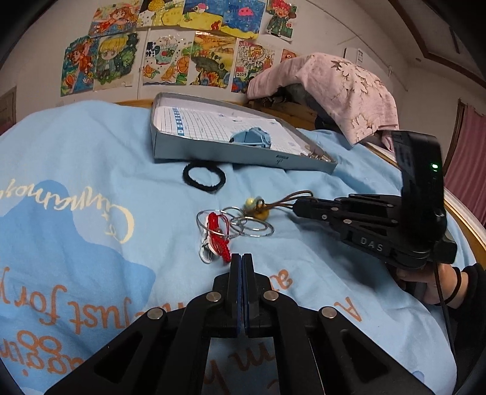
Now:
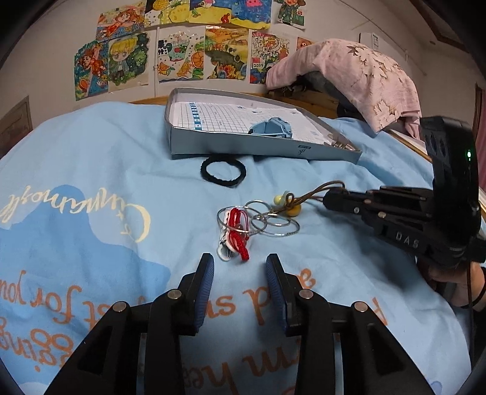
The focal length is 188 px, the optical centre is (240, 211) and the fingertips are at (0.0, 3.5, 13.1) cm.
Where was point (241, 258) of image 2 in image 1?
[223, 260]
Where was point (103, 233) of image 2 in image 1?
[88, 232]
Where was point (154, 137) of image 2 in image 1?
[138, 140]
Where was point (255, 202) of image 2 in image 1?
[232, 208]
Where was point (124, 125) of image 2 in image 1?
[110, 126]
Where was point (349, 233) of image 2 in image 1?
[321, 237]
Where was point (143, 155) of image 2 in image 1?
[127, 157]
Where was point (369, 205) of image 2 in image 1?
[335, 212]
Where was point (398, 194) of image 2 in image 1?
[366, 201]
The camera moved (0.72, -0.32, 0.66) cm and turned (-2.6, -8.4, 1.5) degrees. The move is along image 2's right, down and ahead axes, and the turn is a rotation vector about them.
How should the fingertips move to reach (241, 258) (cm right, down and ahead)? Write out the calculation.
Match in image 1: (223, 260)
Lens distortion: too large to triangulate
Estimated depth ≈ 12.8 cm
Right of the camera = (x - centre x) * depth / focal length = (241 - 240) * 12.8 / 188 = 0.1 cm
Down from the camera = (y - centre y) * depth / focal length = (258 - 211) * 12.8 / 188 = 3.2 cm
From the fingertips = (right, down, depth) - fingertips = (0.1, 3.2, 12.8) - (0.0, 3.5, 13.1) = (0.1, -0.3, -0.3) cm
Would the fingertips close on that exact spot? yes
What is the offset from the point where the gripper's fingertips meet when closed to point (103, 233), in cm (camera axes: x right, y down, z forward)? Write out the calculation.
Match in image 1: (88, 232)
Lens distortion: too large to triangulate
Estimated depth ≈ 11.4 cm
Right of the camera ≈ -10.3 cm
Down from the camera ≈ 1.6 cm
From the fingertips = (right, down, depth) - fingertips = (-10.3, 1.6, 11.4) - (0.0, 3.5, 13.1) = (-10.3, -1.9, -1.7) cm
Would the fingertips close on that exact spot? no
